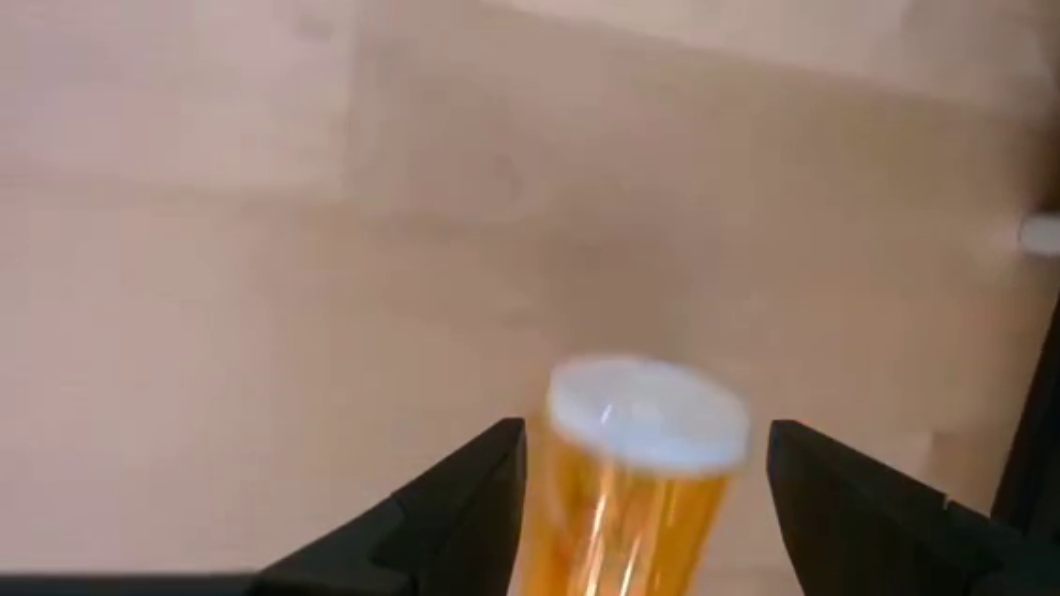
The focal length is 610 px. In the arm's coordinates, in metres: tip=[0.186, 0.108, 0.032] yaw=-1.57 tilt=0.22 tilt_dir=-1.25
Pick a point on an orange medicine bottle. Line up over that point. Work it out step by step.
Orange medicine bottle: pixel (629, 506)
Spot straight below the gripper: (619, 386)
Gap right in the picture ≈ -0.002 m
Gap up in the picture ≈ -0.020 m
Picture right, in the arm's axes = (cos(yaw), sin(yaw)) = (cos(-1.57), sin(-1.57)) = (0.001, -1.000)
Picture up, in the arm's axes = (-sin(yaw), cos(yaw)) = (1.000, 0.001)
Move = gap right × picture right + gap up × picture up = -0.002 × (0.001, -1.000) + (-0.020) × (1.000, 0.001) = (-0.020, 0.002) m
New position = tip + move = (0.186, 0.108) + (-0.020, 0.002) = (0.166, 0.110) m
Distance to move = √((-0.020)² + 0.002²) = 0.02010 m
Lined up already (within 0.02 m)? 0.02010 ≥ 0.02, so no
